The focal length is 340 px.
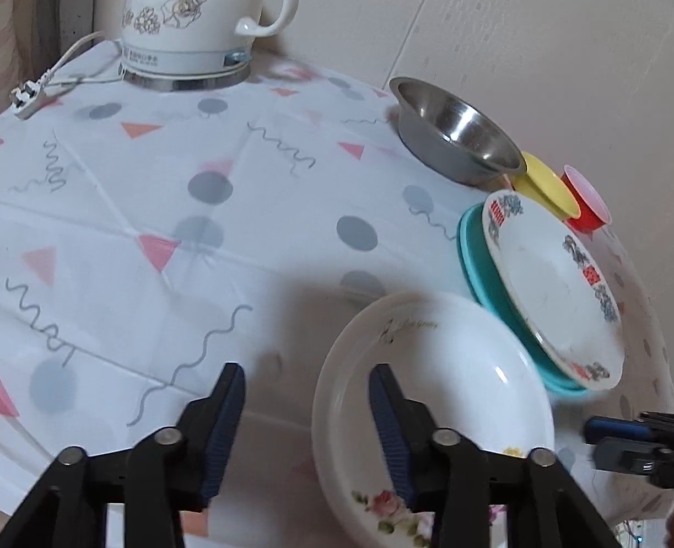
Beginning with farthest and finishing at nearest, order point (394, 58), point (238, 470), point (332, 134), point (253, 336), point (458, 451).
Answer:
point (394, 58), point (332, 134), point (253, 336), point (238, 470), point (458, 451)

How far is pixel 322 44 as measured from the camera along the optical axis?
38.6 centimetres

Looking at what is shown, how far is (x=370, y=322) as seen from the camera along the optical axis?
166 mm

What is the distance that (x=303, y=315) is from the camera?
0.18m

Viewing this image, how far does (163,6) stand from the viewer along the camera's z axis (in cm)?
20.0

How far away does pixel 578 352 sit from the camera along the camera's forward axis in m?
0.23

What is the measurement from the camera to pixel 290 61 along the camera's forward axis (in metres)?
0.39

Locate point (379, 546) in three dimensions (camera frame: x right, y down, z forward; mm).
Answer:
(20, 106, 100)

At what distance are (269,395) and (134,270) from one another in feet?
0.31

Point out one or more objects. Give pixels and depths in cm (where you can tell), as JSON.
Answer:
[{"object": "tablecloth", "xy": [143, 229], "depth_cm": 17.2}, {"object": "white flowered plate", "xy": [435, 394], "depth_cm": 17.8}, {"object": "teal plate", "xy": [476, 267], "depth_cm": 23.3}, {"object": "steel bowl", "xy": [457, 140]}, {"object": "red bowl", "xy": [587, 201]}, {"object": "white kettle", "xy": [204, 3], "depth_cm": 21.2}]

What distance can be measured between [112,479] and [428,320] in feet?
0.58

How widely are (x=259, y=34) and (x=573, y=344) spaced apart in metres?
0.40

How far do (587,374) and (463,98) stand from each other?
1.359 feet

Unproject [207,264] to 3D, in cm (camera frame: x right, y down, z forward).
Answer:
(-7.0, -0.5, 17.5)

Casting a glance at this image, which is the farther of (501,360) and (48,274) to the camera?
(501,360)

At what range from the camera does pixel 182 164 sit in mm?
212

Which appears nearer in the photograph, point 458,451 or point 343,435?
point 458,451

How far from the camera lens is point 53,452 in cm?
9.1
